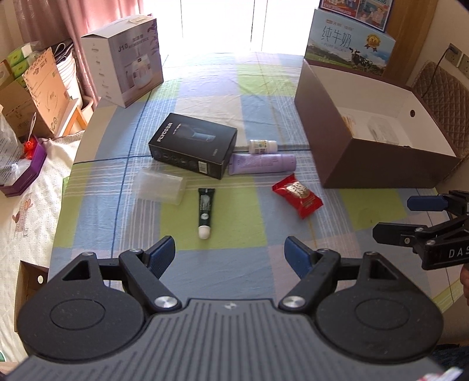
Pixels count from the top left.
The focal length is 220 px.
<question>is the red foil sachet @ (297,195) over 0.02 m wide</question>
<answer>yes</answer>
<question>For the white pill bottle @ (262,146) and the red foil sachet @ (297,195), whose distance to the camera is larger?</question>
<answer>Looks like the white pill bottle.</answer>
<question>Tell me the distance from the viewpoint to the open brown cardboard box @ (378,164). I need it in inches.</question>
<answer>The open brown cardboard box @ (378,164) sits about 11.2 in away.</answer>
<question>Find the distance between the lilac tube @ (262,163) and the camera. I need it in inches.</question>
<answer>13.6 in or so.</answer>
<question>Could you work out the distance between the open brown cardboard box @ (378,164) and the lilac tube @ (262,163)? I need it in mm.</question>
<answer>Best guess: 190 mm.</answer>
